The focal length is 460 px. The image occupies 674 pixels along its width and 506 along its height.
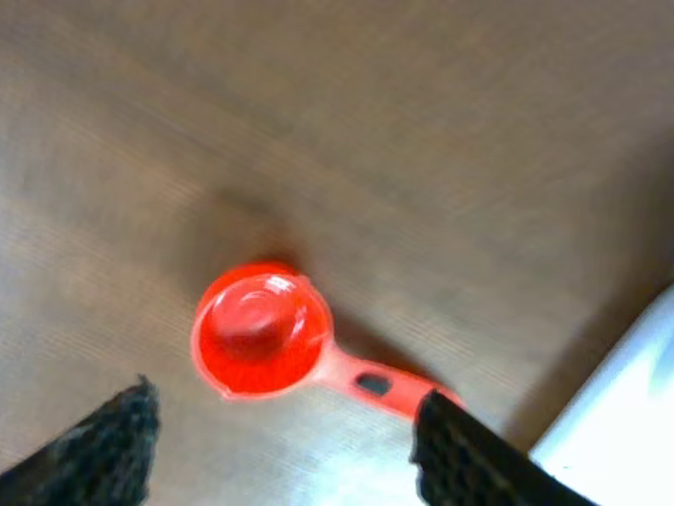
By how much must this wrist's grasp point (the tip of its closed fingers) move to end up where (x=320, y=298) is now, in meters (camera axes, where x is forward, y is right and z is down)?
(0.115, 0.002, -0.013)

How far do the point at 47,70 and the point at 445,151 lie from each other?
18.0cm

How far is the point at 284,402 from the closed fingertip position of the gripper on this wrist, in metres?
0.145

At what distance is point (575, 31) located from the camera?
0.220 m

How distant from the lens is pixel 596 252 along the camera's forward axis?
246 mm

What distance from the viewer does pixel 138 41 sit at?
18.6 cm

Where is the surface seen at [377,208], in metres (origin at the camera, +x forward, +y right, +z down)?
(0.220, 0.018, -0.021)

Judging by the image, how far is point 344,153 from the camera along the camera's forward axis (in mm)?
212

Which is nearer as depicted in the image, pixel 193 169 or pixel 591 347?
pixel 193 169

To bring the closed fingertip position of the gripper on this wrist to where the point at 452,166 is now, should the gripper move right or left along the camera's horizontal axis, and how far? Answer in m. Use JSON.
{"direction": "right", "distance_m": 0.064}

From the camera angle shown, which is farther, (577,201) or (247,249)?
(577,201)

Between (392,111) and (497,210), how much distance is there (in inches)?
2.81

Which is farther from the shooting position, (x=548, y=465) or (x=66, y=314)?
(x=548, y=465)

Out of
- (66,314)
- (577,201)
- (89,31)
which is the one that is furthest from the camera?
(577,201)

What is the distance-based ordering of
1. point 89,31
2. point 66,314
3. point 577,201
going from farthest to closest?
1. point 577,201
2. point 66,314
3. point 89,31

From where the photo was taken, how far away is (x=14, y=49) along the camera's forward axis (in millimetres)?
177

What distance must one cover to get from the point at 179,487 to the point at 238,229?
141 mm

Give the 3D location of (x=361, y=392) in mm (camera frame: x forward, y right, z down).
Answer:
(231, 12, 70)

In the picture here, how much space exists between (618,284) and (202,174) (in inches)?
8.67

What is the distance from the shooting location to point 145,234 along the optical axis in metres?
0.203

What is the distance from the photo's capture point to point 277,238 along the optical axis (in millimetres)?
214

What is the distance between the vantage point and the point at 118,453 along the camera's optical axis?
0.075 meters

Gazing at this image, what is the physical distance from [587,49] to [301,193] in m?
0.150

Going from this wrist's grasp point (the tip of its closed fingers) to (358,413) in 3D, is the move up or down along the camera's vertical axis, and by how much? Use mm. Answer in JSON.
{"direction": "down", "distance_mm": 51}

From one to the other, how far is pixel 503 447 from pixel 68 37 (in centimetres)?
21.3

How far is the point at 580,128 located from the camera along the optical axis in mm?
230

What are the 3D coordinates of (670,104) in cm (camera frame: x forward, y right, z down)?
(23.6, 16.1, -7.2)
